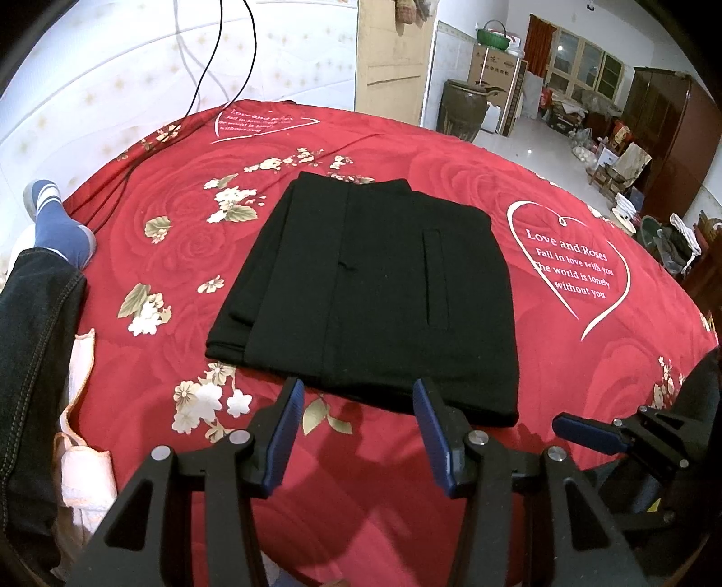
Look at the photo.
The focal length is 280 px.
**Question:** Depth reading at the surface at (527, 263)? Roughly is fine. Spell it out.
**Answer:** Twenty-five centimetres.

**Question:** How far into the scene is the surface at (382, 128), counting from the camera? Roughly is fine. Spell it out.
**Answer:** Forty-five centimetres.

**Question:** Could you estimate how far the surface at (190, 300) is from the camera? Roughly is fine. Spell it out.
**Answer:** Twenty-one centimetres.

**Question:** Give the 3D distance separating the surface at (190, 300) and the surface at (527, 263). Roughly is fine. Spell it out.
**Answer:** Thirty-three centimetres.

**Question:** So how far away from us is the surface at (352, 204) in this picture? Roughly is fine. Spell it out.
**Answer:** Twenty-three centimetres.

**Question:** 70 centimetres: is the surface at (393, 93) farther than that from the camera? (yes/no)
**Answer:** Yes.

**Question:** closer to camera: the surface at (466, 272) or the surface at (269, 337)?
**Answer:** The surface at (269, 337).

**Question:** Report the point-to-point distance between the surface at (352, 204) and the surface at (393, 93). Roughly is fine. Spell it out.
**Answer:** One hundred twenty-five centimetres.

